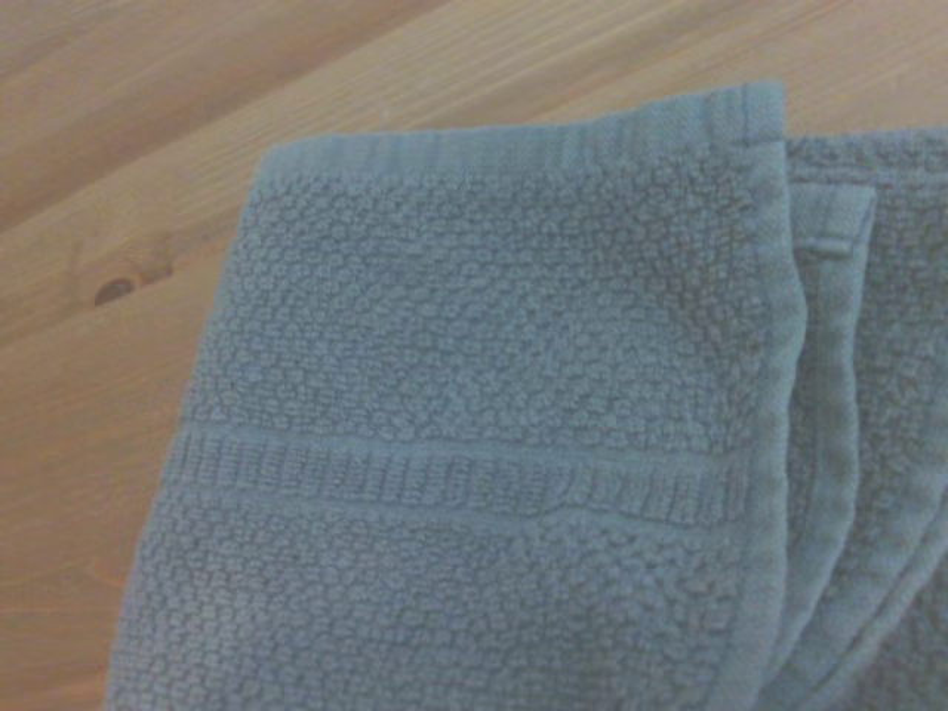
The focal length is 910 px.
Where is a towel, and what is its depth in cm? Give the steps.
Position in the image: (476, 473)
Opposite edges: (187, 396), (790, 396)
Size in the image = 790 − 187 = 603 px
Physical size ≈ 15.3 cm
Distance = focal length × physical size / size in the image = 910 × 15.3 / 603 = 23.1 cm
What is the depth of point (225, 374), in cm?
24.3
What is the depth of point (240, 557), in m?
0.228
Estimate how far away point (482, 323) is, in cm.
22.8
